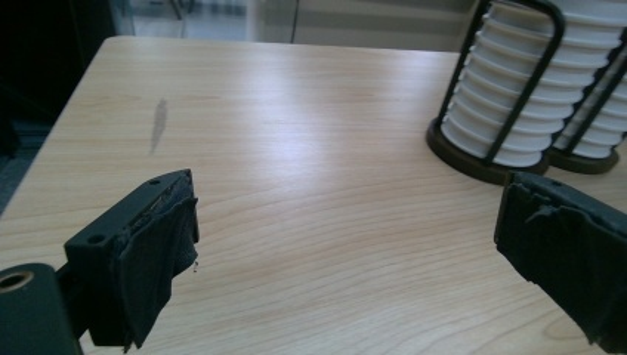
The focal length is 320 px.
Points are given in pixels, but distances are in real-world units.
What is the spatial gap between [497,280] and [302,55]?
0.389m

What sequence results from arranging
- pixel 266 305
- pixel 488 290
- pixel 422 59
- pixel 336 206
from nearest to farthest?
pixel 266 305, pixel 488 290, pixel 336 206, pixel 422 59

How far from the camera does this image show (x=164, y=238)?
7.3 cm

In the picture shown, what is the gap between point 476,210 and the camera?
0.233m

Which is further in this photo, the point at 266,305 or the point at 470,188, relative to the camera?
the point at 470,188

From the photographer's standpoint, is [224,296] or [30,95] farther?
[30,95]

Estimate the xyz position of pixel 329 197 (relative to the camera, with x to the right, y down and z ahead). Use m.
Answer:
(0.011, 0.014, 0.223)

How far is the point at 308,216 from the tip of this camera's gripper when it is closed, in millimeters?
94

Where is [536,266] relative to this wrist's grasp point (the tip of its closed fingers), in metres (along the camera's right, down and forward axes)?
(0.047, 0.015, -0.032)

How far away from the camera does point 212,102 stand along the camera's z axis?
0.312m

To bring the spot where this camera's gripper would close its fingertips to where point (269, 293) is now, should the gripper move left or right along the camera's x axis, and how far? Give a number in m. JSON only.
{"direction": "left", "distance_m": 0.031}

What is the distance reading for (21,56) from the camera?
3.690 ft

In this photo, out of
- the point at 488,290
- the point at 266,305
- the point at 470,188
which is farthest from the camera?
the point at 470,188

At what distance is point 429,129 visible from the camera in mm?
306

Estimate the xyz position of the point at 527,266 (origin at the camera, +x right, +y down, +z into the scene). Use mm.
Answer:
(56, 24, 84)

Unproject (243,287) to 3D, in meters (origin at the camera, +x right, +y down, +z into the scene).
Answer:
(-0.035, 0.055, 0.159)

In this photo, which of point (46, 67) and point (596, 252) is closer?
point (596, 252)

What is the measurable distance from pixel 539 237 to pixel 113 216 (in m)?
0.099

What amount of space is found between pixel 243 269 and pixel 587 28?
251 millimetres

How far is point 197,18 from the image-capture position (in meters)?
2.956

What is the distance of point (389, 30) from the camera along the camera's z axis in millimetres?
1729

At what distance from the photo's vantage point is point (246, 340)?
140 millimetres

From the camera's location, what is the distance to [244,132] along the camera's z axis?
10.89 inches

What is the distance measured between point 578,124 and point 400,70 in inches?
9.64

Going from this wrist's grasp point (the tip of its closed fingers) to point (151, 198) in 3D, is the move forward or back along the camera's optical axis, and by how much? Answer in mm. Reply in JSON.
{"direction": "back", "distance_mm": 40}

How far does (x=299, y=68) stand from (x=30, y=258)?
13.45 inches

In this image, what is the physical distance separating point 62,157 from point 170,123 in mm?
80
